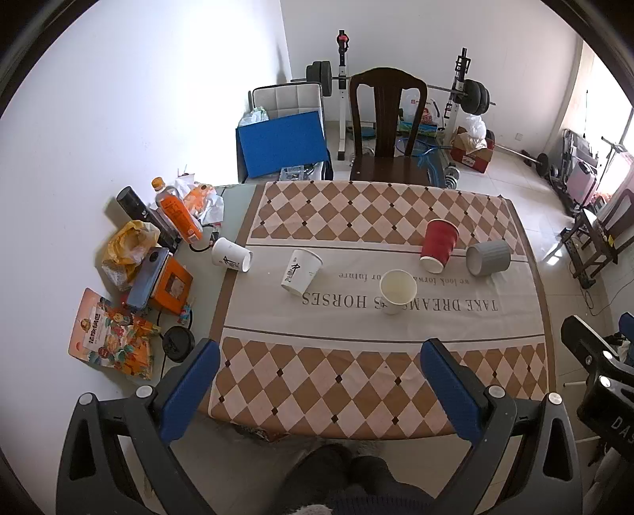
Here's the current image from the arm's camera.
Q1. Give the pixel coordinates of a checkered tablecloth.
A1. (356,206)

Q2. Which is further off, point (351,134) or the orange bottle? Reply in plain English.
A2. The more distant is point (351,134).

